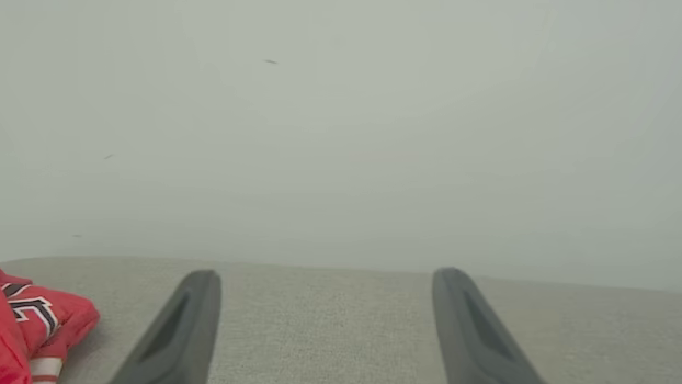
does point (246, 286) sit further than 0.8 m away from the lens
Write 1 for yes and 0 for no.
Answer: 0
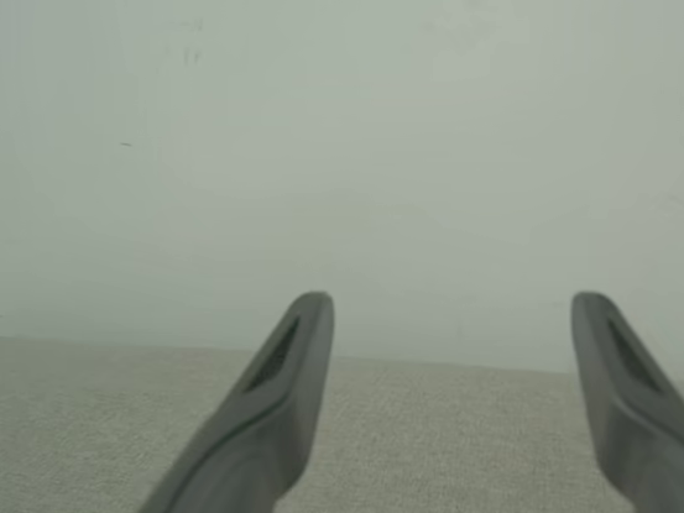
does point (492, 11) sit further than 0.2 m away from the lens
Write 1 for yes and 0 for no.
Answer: 1
